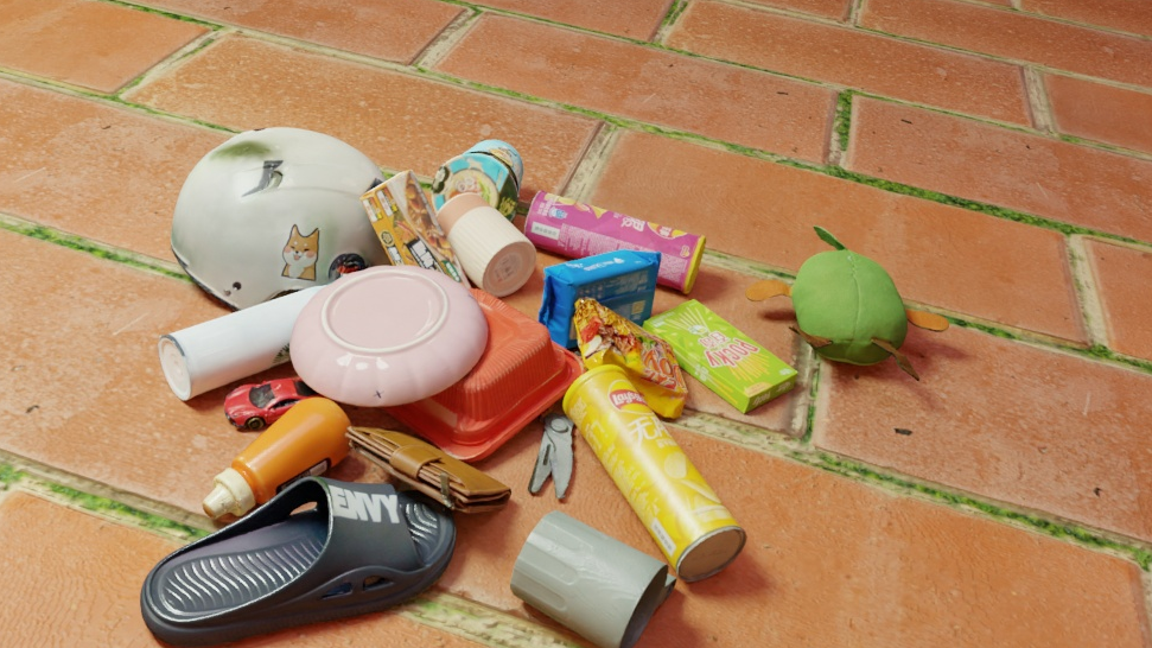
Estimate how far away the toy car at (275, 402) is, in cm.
105.3
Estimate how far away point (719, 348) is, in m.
1.181
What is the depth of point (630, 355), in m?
1.104
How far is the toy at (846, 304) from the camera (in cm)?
123.8
